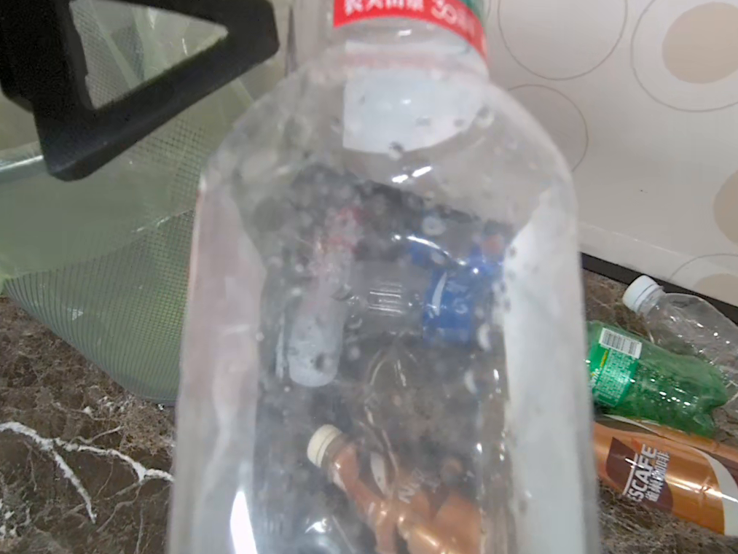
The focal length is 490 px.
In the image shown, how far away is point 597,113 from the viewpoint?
443 mm

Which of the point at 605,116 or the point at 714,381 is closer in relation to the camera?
the point at 714,381

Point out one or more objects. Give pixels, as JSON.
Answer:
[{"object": "clear bottle", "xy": [385, 312]}]

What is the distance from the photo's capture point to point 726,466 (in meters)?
0.322

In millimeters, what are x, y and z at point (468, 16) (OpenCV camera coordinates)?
(19, -45, 91)

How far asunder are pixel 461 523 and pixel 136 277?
0.964ft

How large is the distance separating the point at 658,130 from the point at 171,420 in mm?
500

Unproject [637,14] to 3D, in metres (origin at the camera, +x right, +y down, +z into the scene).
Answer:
(0.207, -0.189, 0.373)

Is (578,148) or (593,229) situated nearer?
(578,148)

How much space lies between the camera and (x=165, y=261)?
313 millimetres

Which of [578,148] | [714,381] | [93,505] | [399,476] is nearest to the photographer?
[399,476]

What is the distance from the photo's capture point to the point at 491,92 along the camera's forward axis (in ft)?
0.269

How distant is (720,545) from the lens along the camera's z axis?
0.350m

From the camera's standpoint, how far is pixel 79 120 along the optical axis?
5.78 inches

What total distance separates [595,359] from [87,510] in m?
0.435

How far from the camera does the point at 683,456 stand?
333mm

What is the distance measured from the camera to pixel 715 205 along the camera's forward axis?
44.1 centimetres

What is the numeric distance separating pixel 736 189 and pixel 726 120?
2.59 inches
